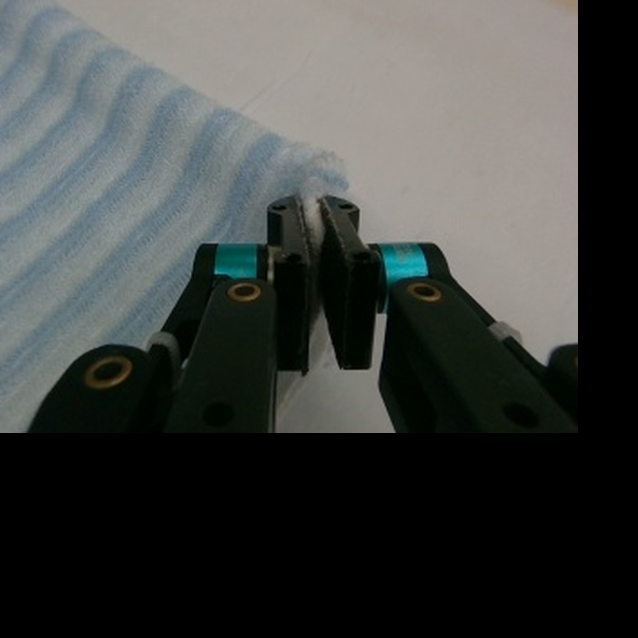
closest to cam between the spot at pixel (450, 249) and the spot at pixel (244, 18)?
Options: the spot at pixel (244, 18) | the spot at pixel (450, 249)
the spot at pixel (450, 249)
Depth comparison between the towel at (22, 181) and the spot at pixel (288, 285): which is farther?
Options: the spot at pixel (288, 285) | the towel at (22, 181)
the towel at (22, 181)
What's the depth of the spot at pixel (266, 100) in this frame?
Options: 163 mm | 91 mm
163 mm
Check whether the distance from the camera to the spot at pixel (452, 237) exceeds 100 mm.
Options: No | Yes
Yes
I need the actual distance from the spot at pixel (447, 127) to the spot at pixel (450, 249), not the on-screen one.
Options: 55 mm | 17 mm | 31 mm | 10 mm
55 mm
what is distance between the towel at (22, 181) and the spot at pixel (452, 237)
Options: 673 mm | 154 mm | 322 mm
154 mm
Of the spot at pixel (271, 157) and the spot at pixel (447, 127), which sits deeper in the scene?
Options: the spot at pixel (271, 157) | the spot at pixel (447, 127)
the spot at pixel (447, 127)
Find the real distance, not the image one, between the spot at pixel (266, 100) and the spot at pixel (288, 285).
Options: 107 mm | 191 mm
107 mm
